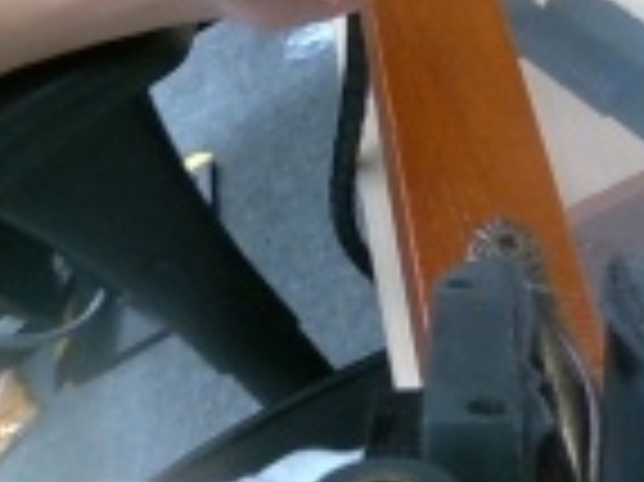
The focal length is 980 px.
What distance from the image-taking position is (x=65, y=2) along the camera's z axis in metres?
0.380

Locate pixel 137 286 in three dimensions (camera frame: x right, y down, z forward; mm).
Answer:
(-93, 24, 529)

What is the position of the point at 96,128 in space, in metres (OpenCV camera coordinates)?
(-0.095, -0.049, 0.450)

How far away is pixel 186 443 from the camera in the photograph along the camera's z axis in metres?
1.509

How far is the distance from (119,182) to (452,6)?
12.51 inches

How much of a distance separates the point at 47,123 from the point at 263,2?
6.05 inches

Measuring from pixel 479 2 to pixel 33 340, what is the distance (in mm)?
1655

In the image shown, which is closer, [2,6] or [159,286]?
[2,6]

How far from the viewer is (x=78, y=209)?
48.0 centimetres

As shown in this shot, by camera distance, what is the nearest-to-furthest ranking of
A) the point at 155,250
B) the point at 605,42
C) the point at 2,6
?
the point at 605,42 < the point at 2,6 < the point at 155,250

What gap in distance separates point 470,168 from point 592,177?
2.4 centimetres

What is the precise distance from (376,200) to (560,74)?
0.777 ft

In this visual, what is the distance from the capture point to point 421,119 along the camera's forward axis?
16.4cm

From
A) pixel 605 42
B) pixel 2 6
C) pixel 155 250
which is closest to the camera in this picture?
pixel 605 42

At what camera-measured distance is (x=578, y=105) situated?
174mm

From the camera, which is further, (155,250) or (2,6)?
(155,250)

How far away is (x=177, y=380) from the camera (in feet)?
5.208

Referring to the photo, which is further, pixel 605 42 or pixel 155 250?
pixel 155 250

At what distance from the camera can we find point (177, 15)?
370mm

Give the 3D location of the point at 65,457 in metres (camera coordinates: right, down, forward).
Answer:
(-0.410, 0.355, 1.671)

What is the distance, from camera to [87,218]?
19.09 inches

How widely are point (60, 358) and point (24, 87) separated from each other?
56.33 inches

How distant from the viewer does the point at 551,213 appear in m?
0.151
